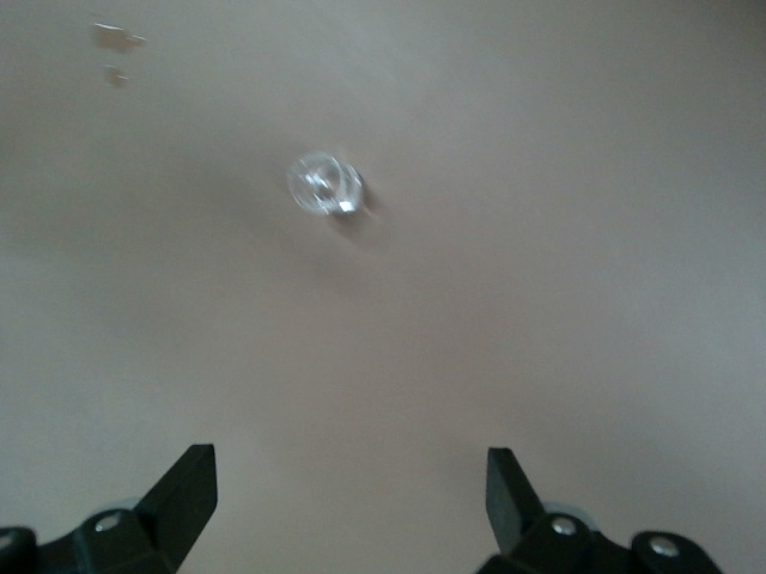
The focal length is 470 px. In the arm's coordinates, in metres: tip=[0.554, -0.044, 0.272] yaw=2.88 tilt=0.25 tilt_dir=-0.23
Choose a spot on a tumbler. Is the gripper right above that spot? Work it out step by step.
Tumbler: at (326, 185)
Where the gripper would land: (445, 316)
Gap right in the image: about -0.114 m
Gap up in the image: about 0.123 m
Image right, in the arm's axes = (cos(yaw), sin(yaw)) = (cos(2.88), sin(2.88)) = (-0.966, 0.259)
Image up, in the arm's axes = (-sin(yaw), cos(yaw)) = (-0.259, -0.966)
Move = gap right * image right + gap up * image up = -0.114 * (-0.966, 0.259) + 0.123 * (-0.259, -0.966) = (0.078, -0.148) m
New position = tip + move = (0.554, -0.044) + (0.078, -0.148) = (0.632, -0.192) m
Length of the move = sqrt(0.078^2 + (-0.148)^2) = 0.167 m
Lined up (within 0.02 m)? 0.167 >= 0.02, so no
